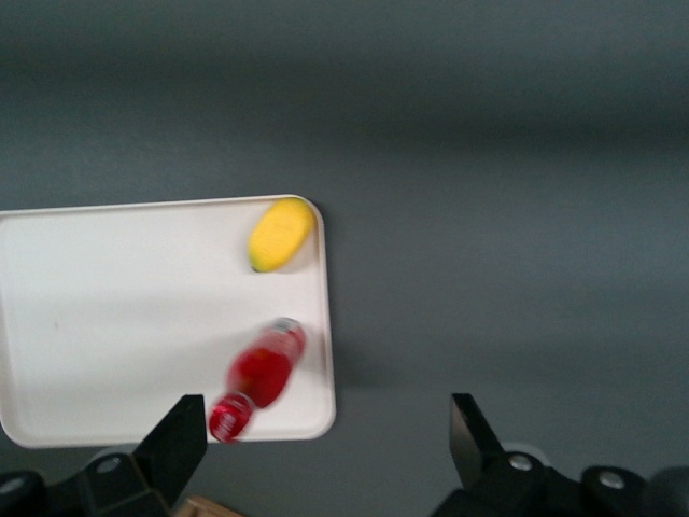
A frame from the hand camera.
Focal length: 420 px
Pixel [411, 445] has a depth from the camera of 46 cm.
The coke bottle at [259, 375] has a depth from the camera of 34 cm.
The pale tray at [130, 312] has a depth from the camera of 46 cm.
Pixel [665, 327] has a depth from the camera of 45 cm.
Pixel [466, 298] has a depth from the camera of 45 cm.
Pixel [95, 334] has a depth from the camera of 46 cm.
